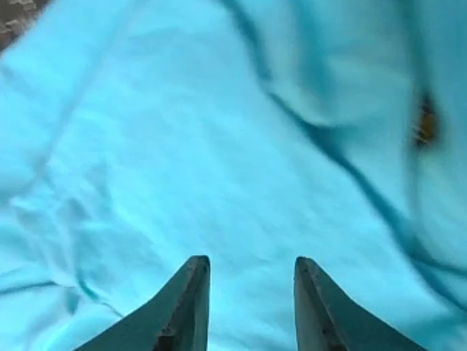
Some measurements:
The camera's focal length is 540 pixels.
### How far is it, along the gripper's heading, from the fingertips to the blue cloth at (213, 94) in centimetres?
7.0 centimeters

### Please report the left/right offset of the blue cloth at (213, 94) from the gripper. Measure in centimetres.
1.3 centimeters to the left

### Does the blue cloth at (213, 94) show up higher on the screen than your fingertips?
yes

